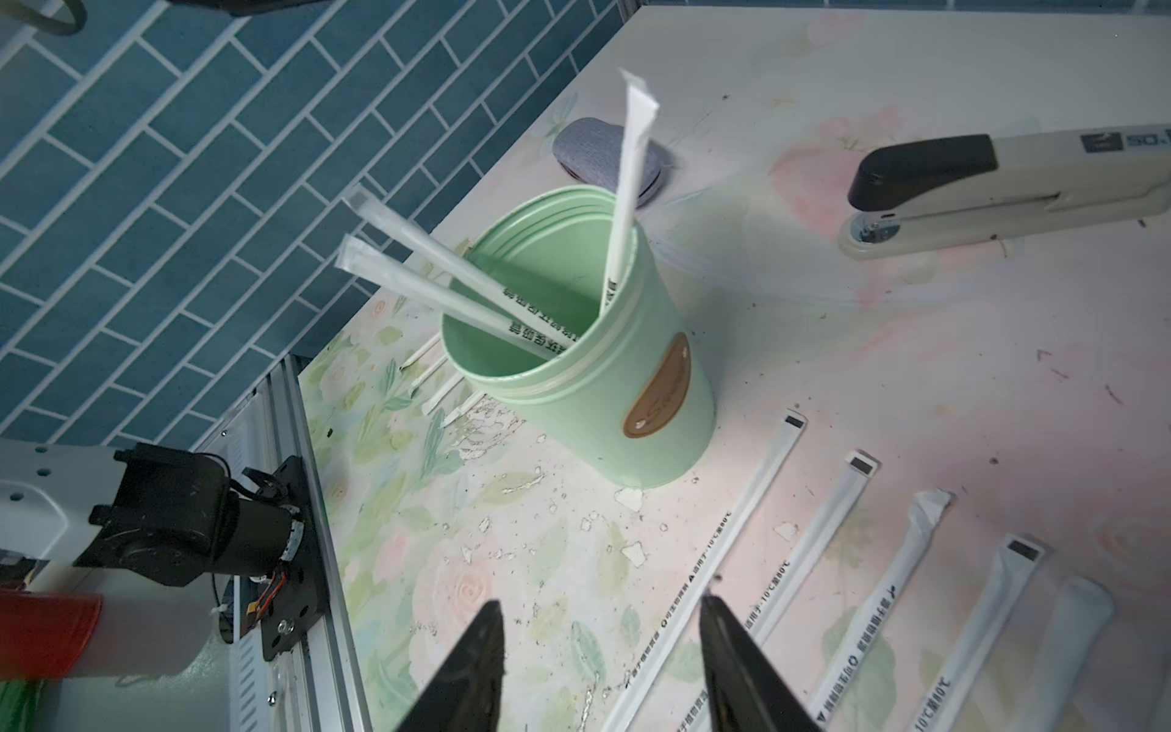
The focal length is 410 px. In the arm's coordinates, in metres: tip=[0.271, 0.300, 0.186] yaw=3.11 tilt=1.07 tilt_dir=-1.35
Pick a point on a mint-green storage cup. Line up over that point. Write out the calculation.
Mint-green storage cup: pixel (619, 398)
Where the gripper would land: (725, 638)
Offset right in the picture ≈ -0.014 m
Offset up in the picture ≈ 0.088 m
Picture right, in the arm's axes = (cos(yaw), sin(yaw)) = (cos(3.11), sin(3.11)) = (-1.000, 0.032)
Picture up, in the arm's axes = (-sin(yaw), cos(yaw)) = (-0.032, -1.000)
Move = offset right * picture right + offset up * picture up = -0.014 * (-1.000, 0.032) + 0.088 * (-0.032, -1.000) = (0.011, -0.088) m
New position = tip + move = (0.271, 0.300) + (0.011, -0.088) = (0.282, 0.212) m
Length of the move = sqrt(0.011^2 + (-0.088)^2) = 0.089 m
Lined up already (within 0.02 m)? 0.089 >= 0.02, so no
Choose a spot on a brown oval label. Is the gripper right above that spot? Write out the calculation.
Brown oval label: pixel (656, 407)
Where the gripper would land: (725, 638)
Offset right in the picture ≈ -0.004 m
Offset up in the picture ≈ 0.094 m
Picture right, in the arm's axes = (cos(yaw), sin(yaw)) = (cos(3.11), sin(3.11)) = (-1.000, 0.032)
Picture up, in the arm's axes = (-sin(yaw), cos(yaw)) = (-0.032, -1.000)
Move = offset right * picture right + offset up * picture up = -0.004 * (-1.000, 0.032) + 0.094 * (-0.032, -1.000) = (0.001, -0.094) m
New position = tip + move = (0.271, 0.300) + (0.001, -0.094) = (0.272, 0.206) m
Length of the move = sqrt(0.001^2 + (-0.094)^2) = 0.094 m
Lined up (within 0.02 m)? 0.094 >= 0.02, so no
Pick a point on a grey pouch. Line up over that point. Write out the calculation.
Grey pouch: pixel (587, 146)
Where the gripper would land: (725, 638)
Offset right in the picture ≈ -0.066 m
Offset up in the picture ≈ 0.418 m
Picture right, in the arm's axes = (cos(yaw), sin(yaw)) = (cos(3.11), sin(3.11)) = (-1.000, 0.032)
Picture up, in the arm's axes = (-sin(yaw), cos(yaw)) = (-0.032, -1.000)
Move = offset right * picture right + offset up * picture up = -0.066 * (-1.000, 0.032) + 0.418 * (-0.032, -1.000) = (0.053, -0.420) m
New position = tip + move = (0.271, 0.300) + (0.053, -0.420) = (0.324, -0.120) m
Length of the move = sqrt(0.053^2 + (-0.420)^2) = 0.423 m
Lined up already (within 0.02 m)? 0.423 >= 0.02, so no
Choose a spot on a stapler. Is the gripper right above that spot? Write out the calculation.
Stapler: pixel (970, 189)
Where the gripper would land: (725, 638)
Offset right in the picture ≈ 0.179 m
Offset up in the picture ≈ 0.206 m
Picture right, in the arm's axes = (cos(yaw), sin(yaw)) = (cos(3.11), sin(3.11)) = (-1.000, 0.032)
Picture up, in the arm's axes = (-sin(yaw), cos(yaw)) = (-0.032, -1.000)
Move = offset right * picture right + offset up * picture up = 0.179 * (-1.000, 0.032) + 0.206 * (-0.032, -1.000) = (-0.186, -0.200) m
New position = tip + move = (0.271, 0.300) + (-0.186, -0.200) = (0.085, 0.100) m
Length of the move = sqrt((-0.186)^2 + (-0.200)^2) = 0.273 m
Lined up (within 0.02 m)? 0.273 >= 0.02, so no
